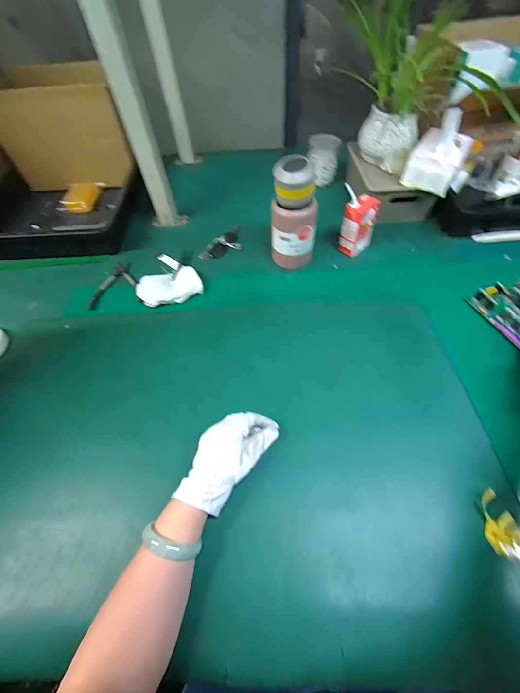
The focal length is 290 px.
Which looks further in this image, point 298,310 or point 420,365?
point 298,310

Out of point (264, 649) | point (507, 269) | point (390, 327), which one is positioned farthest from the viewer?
point (507, 269)

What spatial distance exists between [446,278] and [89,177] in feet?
3.958

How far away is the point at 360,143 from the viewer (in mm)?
719

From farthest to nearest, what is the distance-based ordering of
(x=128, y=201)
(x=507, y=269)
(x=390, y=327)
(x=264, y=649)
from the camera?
(x=128, y=201), (x=507, y=269), (x=390, y=327), (x=264, y=649)

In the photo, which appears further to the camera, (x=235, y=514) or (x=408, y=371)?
(x=408, y=371)

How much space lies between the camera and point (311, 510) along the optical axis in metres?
0.393

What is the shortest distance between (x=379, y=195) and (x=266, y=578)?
2.442 feet

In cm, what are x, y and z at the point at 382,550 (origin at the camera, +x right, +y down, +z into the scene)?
(15.0, 25.2, 35.9)

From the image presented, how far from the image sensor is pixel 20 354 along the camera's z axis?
1.787ft

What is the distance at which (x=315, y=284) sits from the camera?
0.621 m

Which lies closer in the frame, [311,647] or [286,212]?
[311,647]

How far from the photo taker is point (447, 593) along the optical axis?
0.346 m

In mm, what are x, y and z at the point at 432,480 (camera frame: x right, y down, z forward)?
(233, 182, 395)

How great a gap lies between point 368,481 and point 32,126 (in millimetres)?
1223

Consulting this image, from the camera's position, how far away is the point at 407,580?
349 millimetres

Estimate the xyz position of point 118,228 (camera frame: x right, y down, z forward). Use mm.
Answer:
(-350, -292, 721)

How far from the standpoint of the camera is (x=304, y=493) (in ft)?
1.329

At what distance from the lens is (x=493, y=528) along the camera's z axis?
0.361 metres

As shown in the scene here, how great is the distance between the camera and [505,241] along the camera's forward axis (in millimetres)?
659

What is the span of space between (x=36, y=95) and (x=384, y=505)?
1279 millimetres

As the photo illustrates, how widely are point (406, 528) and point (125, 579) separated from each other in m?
0.337

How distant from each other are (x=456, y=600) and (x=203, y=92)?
3.991 ft
